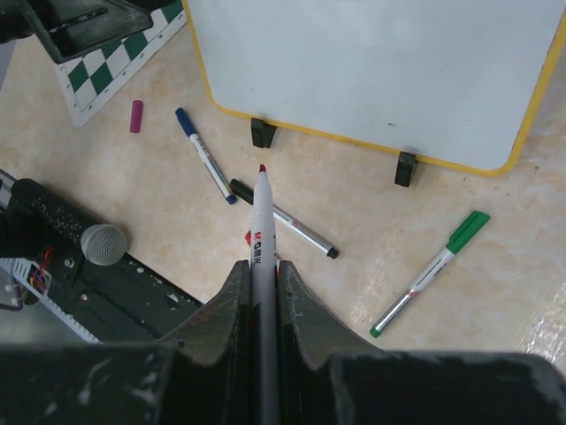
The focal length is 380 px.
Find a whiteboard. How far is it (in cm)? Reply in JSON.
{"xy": [404, 75], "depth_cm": 28.2}
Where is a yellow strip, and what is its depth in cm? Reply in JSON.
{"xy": [553, 57], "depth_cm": 22.6}
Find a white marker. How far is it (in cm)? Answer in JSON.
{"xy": [263, 227], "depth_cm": 14.8}
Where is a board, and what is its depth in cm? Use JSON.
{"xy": [92, 75], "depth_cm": 55.0}
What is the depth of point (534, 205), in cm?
30.1
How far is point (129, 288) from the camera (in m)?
0.477
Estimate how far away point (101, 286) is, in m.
0.498
